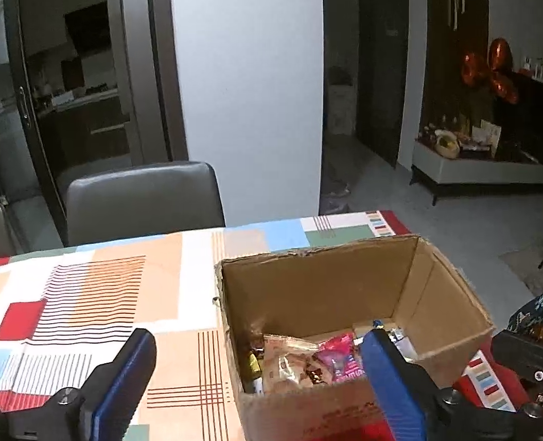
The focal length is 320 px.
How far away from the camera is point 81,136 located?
2.865 meters

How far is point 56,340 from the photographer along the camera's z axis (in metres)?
0.379

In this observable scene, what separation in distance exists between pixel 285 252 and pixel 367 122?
325.9 cm

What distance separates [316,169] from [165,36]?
2.927ft

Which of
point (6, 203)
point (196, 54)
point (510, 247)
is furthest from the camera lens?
point (510, 247)

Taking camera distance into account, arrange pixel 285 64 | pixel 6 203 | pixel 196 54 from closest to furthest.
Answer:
1. pixel 196 54
2. pixel 285 64
3. pixel 6 203

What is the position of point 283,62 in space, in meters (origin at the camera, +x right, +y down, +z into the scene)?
(0.053, -0.649, 1.178)

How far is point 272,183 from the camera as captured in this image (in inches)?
57.65

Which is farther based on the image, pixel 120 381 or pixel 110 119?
pixel 110 119

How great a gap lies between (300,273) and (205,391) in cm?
18.3

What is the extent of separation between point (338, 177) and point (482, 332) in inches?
94.81

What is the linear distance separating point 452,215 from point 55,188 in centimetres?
252.6

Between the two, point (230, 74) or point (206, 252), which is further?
point (230, 74)

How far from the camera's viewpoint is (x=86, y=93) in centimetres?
279.1

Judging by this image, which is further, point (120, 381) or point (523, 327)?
point (523, 327)

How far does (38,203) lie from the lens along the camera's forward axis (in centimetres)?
137.7

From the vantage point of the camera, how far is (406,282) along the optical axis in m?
0.370

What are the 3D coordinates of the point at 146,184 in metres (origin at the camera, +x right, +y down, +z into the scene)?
(-0.272, -0.081, 0.652)

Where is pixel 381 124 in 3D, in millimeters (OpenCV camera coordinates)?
(1092, -968, 2935)

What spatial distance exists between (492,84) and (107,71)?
12.262ft

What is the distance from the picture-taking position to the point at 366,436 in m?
0.275

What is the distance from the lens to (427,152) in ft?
7.016

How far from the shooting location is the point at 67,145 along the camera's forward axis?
2863 millimetres
